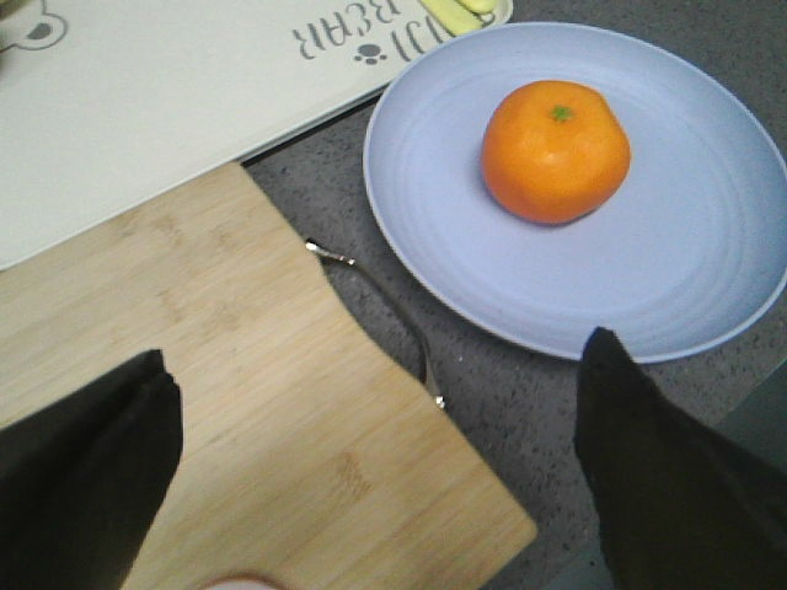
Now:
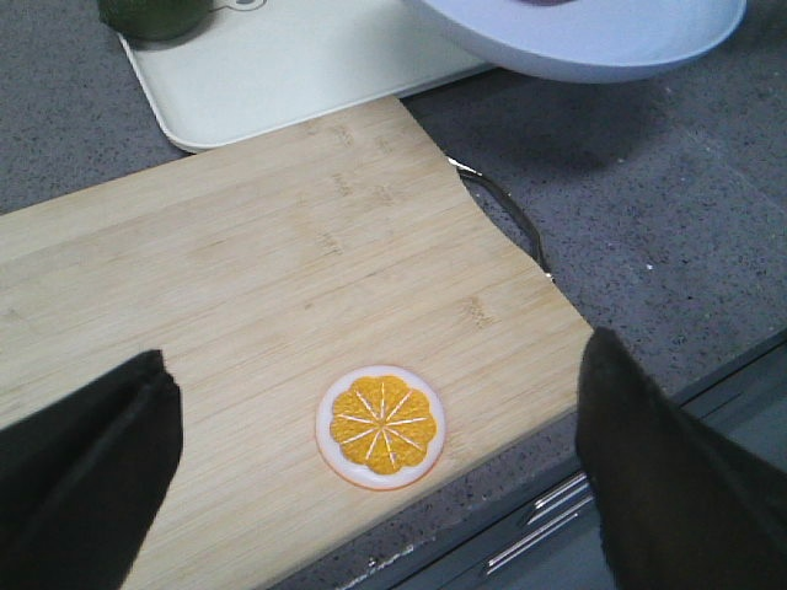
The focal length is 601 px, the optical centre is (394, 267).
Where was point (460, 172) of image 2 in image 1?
[325, 263]
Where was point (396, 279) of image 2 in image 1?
[248, 442]
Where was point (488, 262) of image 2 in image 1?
[364, 396]
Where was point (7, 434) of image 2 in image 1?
on the gripper
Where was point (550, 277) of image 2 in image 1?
[441, 403]
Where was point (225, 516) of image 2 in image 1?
out of view
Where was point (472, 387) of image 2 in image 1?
out of view
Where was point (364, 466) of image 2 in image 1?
out of view
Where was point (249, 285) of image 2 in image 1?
hidden
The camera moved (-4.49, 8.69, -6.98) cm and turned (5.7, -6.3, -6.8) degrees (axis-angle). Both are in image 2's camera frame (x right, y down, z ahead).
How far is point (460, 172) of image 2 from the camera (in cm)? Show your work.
Same point in image 1: (325, 263)
Lens distortion: small
Without the rotation = (325, 263) rotated by (-5.7, 6.3, 6.8) degrees = (389, 318)
Shift in y = 318 - 172 = 146 px
Pixels from centre = 318 - 267 = 51 px
Depth = (focal length * move down - pixels from centre * move ahead) / shift = (601 * 8.69 - 51 * (-6.98)) / 146 = (5222.69 - (-355.98)) / 146 = 5578.67 / 146 = 38.2 cm
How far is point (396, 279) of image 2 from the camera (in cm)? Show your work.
Same point in image 1: (248, 442)
Lens distortion: small
Without the rotation = (248, 442) rotated by (-5.7, 6.3, 6.8) degrees = (289, 489)
Shift in y = 489 - 279 = 210 px
Pixels from centre = 489 - 267 = 222 px
Depth = (focal length * move down - pixels from centre * move ahead) / shift = (601 * 8.69 - 222 * (-6.98)) / 210 = (5222.69 - (-1549.56)) / 210 = 6772.25 / 210 = 32.2 cm
